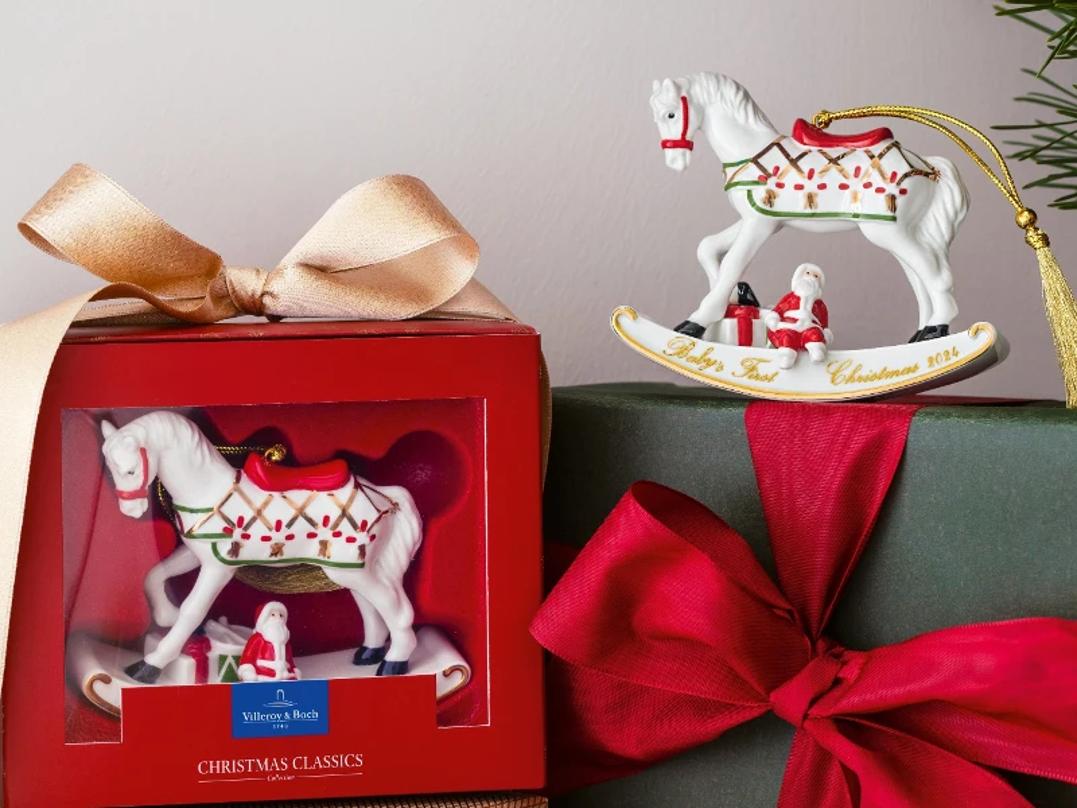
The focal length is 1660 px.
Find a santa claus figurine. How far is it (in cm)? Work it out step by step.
Pixel: (800, 319)
Edge pixels: (790, 366), (811, 264)
Size in pixels = sqrt((811 - 790)**2 + (366 - 264)**2) = 104 px
Physical size ~ 2.4 cm
Depth = focal length * physical size / size in pixels = 1660 * 2.4 / 104 = 38.3 cm
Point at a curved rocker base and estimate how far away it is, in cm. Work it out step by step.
Pixel: (135, 671)
Edge pixels: (70, 671), (466, 663)
Size in pixels = sqrt((466 - 70)**2 + (671 - 663)**2) = 396 px
Physical size ~ 8.8 cm
Depth = focal length * physical size / size in pixels = 1660 * 8.8 / 396 = 36.9 cm
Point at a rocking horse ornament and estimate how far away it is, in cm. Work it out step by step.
Pixel: (261, 537)
Edge pixels: (121, 511), (466, 664)
Size in pixels = sqrt((466 - 121)**2 + (664 - 511)**2) = 377 px
Physical size ~ 8.5 cm
Depth = focal length * physical size / size in pixels = 1660 * 8.5 / 377 = 37.4 cm
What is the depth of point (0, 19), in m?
0.476
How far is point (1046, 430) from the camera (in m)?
0.330
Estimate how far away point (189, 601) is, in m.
0.375
